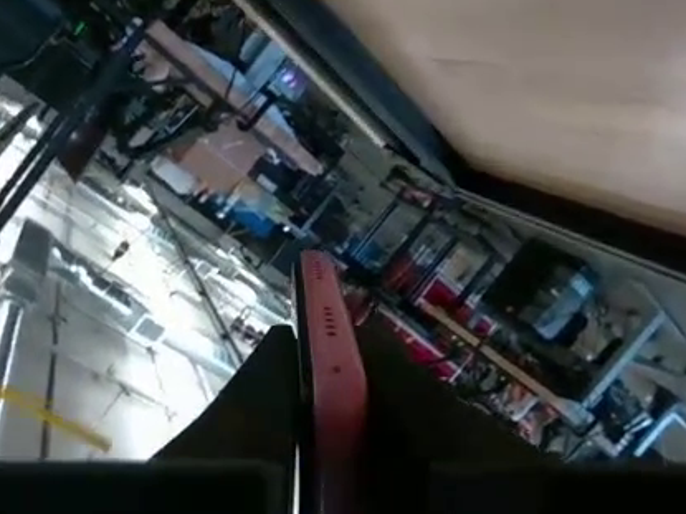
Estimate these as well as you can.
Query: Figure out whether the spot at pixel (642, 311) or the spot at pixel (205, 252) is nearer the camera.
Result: spot at pixel (642, 311)
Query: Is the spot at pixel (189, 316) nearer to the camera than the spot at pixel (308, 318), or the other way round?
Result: spot at pixel (308, 318)
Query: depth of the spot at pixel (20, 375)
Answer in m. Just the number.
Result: 3.24
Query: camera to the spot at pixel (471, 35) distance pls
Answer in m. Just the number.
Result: 0.29
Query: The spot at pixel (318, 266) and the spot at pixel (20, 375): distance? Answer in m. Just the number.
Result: 3.85
